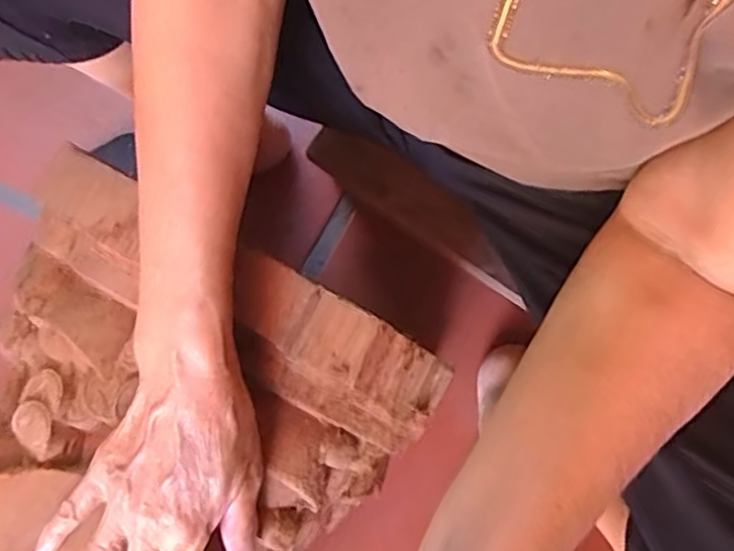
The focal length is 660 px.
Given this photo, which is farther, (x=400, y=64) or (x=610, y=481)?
(x=400, y=64)

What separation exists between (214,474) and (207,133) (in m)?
0.170

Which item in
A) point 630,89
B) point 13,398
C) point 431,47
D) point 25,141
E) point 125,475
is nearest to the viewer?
point 630,89

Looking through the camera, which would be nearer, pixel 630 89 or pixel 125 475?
pixel 630 89

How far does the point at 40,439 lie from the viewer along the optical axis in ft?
1.255

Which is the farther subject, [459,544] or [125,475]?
[125,475]

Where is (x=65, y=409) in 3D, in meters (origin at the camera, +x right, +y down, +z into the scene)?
(-0.174, 0.076, 0.383)

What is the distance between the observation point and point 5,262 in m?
0.603

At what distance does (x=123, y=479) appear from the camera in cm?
34.4

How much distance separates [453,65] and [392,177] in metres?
0.247

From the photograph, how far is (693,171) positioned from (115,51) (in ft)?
1.140

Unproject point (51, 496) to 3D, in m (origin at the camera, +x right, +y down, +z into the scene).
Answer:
(-0.179, 0.124, 0.380)

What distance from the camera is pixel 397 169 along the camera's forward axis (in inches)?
20.92

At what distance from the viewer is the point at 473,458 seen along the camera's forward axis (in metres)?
0.289

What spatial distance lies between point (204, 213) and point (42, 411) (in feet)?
0.552

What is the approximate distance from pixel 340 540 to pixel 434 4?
44.7 centimetres

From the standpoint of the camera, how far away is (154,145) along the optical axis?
0.313 m

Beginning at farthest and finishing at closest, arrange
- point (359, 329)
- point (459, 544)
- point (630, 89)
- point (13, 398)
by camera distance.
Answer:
point (13, 398), point (359, 329), point (459, 544), point (630, 89)

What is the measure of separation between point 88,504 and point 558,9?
33.8cm

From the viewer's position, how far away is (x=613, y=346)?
0.909 feet

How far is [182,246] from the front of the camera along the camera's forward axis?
319mm

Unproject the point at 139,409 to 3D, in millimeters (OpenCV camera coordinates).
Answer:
(-118, 69, 346)

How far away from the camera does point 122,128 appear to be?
640 millimetres
